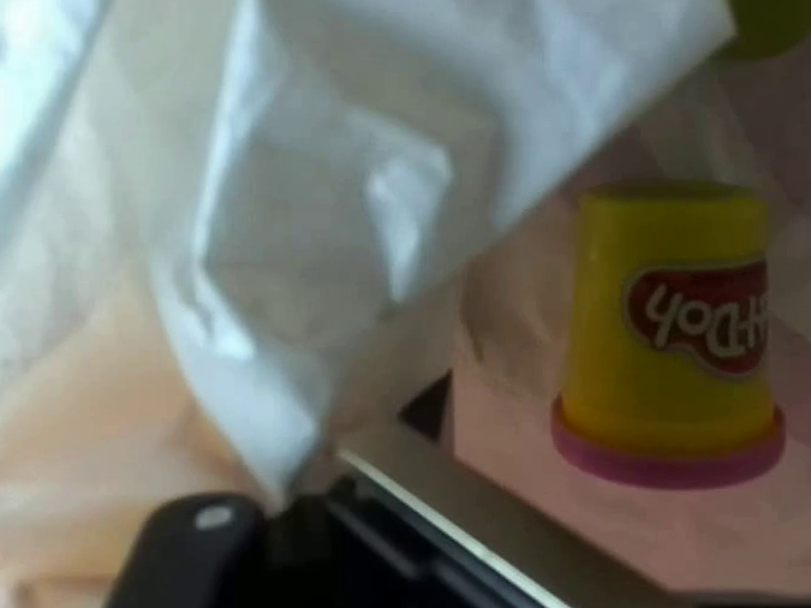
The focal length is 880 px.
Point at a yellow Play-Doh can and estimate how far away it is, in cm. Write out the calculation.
Position in the image: (669, 423)
Edge pixels: (571, 334), (767, 334)
Span in pixels = 767 - 571 = 196 px
Real span ~ 3.9 cm
Distance = focal length * real span / span in pixels = 880 * 3.9 / 196 = 17.5 cm
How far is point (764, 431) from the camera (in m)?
0.176
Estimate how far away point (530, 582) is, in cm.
8.5
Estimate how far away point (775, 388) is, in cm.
21.3
